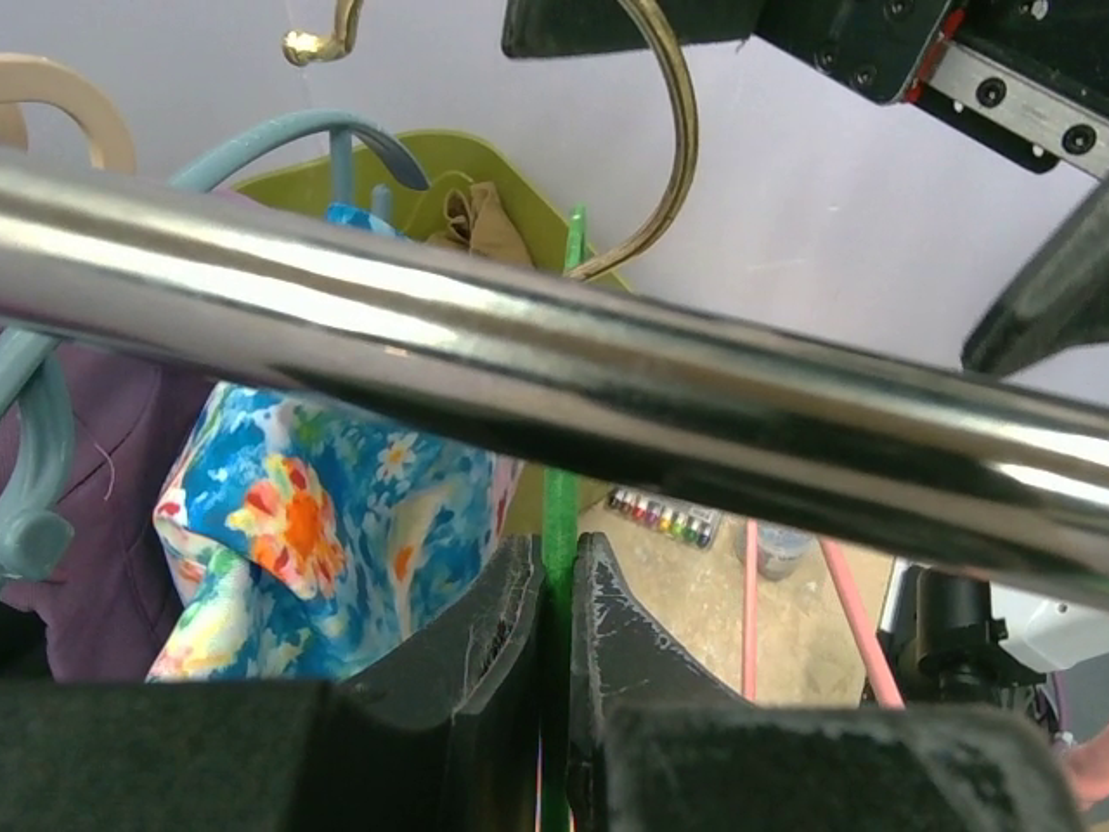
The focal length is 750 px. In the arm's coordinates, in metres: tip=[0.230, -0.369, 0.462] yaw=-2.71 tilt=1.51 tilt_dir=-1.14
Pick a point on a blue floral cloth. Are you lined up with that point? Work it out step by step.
Blue floral cloth: at (328, 515)
Going straight down, the gripper lands at: (563, 549)
Error right in the image ≈ -0.071 m
Error up in the image ≈ 0.046 m
Image right, in the arm's axes = (cos(yaw), sin(yaw)) = (cos(-2.71), sin(-2.71)) = (-0.908, -0.418)
Image up, in the arm's axes = (-sin(yaw), cos(yaw)) = (0.418, -0.908)
Move = error right × image right + error up × image up = -0.071 × (-0.908, -0.418) + 0.046 × (0.418, -0.908) = (0.084, -0.012) m
New position = tip + move = (0.230, -0.369) + (0.084, -0.012) = (0.314, -0.381) m
Distance to move = √(0.084² + (-0.012)²) = 0.085 m
Lined up (within 0.02 m)? 0.085 ≥ 0.02, so no
